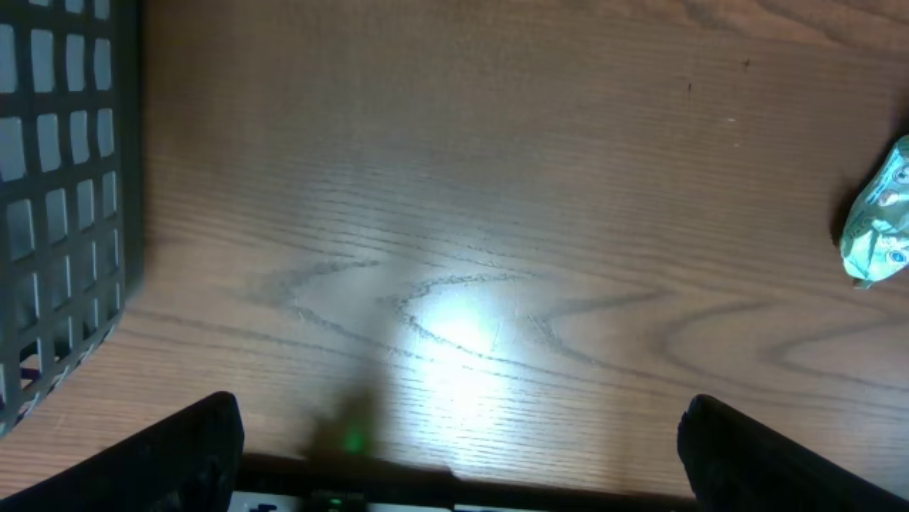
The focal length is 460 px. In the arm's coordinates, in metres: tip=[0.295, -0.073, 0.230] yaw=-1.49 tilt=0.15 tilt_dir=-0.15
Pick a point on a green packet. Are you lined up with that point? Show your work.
Green packet: at (875, 233)
Spot straight below the gripper: (445, 199)
Gap right in the image ≈ 0.282 m
Gap up in the image ≈ -0.012 m
Image right, in the arm's axes = (cos(yaw), sin(yaw)) = (cos(-1.49), sin(-1.49)) = (0.081, -0.997)
Image up, in the arm's axes = (-sin(yaw), cos(yaw)) = (0.997, 0.081)
Move = gap right × image right + gap up × image up = 0.282 × (0.081, -0.997) + (-0.012) × (0.997, 0.081) = (0.011, -0.282) m
Goal = tip + move = (0.295, -0.073) + (0.011, -0.282) = (0.306, -0.355) m
Length of the move = √(0.011² + (-0.282)²) = 0.282 m
Lined up (within 0.02 m)? 0.282 ≥ 0.02, so no
